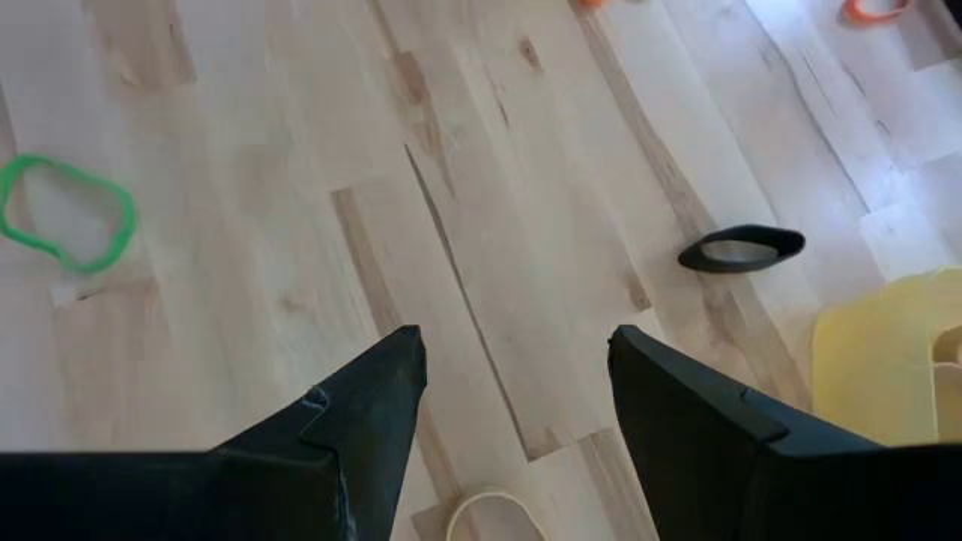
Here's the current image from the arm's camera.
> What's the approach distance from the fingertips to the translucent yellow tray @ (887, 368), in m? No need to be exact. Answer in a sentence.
The fingertips would draw even with the translucent yellow tray @ (887, 368) after a forward move of 0.08 meters.
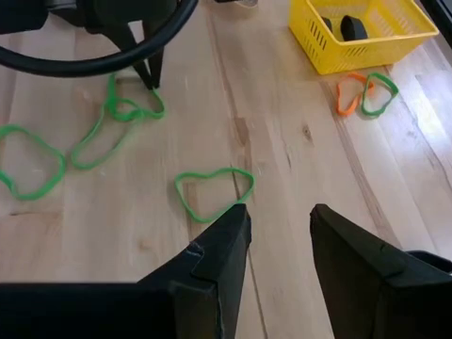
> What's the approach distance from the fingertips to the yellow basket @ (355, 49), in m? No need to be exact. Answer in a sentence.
The fingertips would draw even with the yellow basket @ (355, 49) after a forward move of 0.24 meters.
